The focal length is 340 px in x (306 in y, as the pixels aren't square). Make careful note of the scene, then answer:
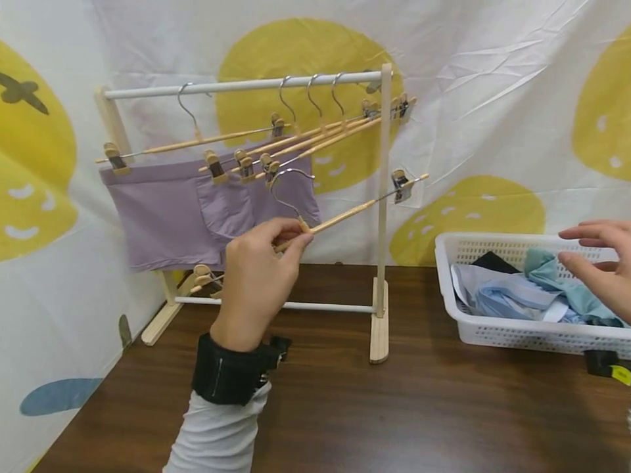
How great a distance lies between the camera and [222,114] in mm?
598

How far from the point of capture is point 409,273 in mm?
775

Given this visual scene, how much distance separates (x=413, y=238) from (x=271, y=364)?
1.639 feet

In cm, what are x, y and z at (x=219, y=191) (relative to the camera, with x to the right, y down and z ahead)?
(-16.9, -8.8, 59.5)

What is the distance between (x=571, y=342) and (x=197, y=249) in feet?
2.060

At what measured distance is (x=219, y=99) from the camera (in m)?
0.583

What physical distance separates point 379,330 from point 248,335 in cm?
35.3

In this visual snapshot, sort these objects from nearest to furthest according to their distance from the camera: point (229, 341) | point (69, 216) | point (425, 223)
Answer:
point (229, 341), point (69, 216), point (425, 223)

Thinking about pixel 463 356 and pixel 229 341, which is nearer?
pixel 229 341

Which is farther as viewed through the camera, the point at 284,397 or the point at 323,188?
the point at 323,188

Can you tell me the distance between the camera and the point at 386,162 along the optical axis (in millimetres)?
623

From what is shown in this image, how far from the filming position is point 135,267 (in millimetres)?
594

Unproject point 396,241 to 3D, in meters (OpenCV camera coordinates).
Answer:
(0.174, 0.012, 0.736)

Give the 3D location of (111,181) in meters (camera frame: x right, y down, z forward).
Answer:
(-0.310, -0.092, 0.509)

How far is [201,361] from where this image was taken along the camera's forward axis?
313 mm

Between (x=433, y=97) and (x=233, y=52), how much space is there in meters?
0.337

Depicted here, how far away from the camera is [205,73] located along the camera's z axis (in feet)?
1.862

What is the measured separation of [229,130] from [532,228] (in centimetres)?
62.3

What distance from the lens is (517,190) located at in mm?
637

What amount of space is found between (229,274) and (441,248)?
1.540 feet

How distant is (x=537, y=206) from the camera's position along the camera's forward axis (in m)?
0.656

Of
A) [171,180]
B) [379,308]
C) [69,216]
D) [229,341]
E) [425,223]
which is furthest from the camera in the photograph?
[425,223]
